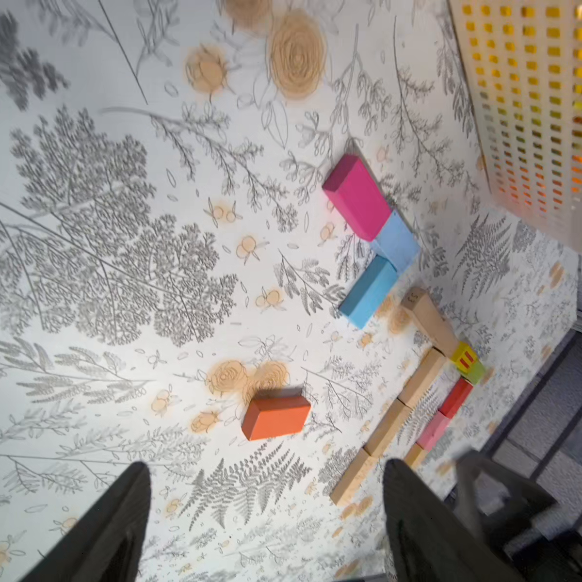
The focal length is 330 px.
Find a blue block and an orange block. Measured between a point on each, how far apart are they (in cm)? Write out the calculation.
Blue block: at (369, 292), depth: about 28.2 cm
Orange block: at (275, 417), depth: about 27.8 cm
Gap across the image: about 12.9 cm
Depth gap = 28.2 - 27.8 = 0.4 cm
Distance = sqrt(gap across the image^2 + depth gap^2) = sqrt(12.9^2 + 0.4^2) = 12.9 cm
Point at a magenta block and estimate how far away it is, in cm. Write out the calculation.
Pixel: (352, 190)
Edges: (339, 211), (376, 184)
Size in the image = sqrt((376 - 339)^2 + (211 - 184)^2) = 46 px
Actual size: about 3.3 cm
Depth = focal length * actual size / size in the image = 330 * 3.3 / 46 = 23.7 cm
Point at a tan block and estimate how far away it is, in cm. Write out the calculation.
Pixel: (427, 372)
Edges: (404, 404), (440, 353)
Size in the image = sqrt((440 - 404)^2 + (404 - 353)^2) = 62 px
Actual size: about 7.5 cm
Depth = focal length * actual size / size in the image = 330 * 7.5 / 62 = 39.9 cm
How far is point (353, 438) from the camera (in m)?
0.40
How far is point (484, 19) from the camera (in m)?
0.20
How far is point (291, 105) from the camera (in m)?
0.19
